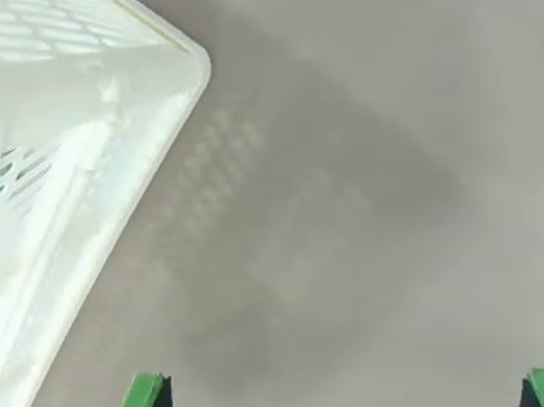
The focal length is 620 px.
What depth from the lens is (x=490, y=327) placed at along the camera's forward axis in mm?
311

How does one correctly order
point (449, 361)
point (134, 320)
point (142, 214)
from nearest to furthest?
point (449, 361)
point (142, 214)
point (134, 320)

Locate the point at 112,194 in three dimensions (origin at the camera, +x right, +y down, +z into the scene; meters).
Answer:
(-0.084, -0.005, 0.320)

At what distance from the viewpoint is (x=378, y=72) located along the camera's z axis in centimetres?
29.3

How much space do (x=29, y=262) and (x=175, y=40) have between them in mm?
134

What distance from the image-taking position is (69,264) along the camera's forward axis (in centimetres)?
33.5

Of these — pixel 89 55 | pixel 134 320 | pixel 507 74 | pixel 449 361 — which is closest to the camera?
pixel 89 55

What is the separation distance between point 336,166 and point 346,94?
0.04m

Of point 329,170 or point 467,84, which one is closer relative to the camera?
point 467,84

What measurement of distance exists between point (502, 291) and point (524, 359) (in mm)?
43

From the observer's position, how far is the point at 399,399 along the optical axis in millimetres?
343

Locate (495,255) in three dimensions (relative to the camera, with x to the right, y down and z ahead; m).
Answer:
(0.113, 0.026, 0.299)

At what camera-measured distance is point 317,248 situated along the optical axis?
333 millimetres

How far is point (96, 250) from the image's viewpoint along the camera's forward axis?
0.37m

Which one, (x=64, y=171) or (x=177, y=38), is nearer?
(x=64, y=171)

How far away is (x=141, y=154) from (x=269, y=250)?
88 millimetres

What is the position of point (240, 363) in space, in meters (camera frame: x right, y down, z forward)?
(-0.020, 0.099, 0.375)

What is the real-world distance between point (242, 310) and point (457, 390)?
0.13 meters

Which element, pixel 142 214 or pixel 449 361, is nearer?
pixel 449 361

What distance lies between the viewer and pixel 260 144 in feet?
1.07

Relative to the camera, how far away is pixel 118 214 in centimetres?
35.4

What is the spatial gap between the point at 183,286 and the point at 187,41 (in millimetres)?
146

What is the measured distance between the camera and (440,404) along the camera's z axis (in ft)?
1.10
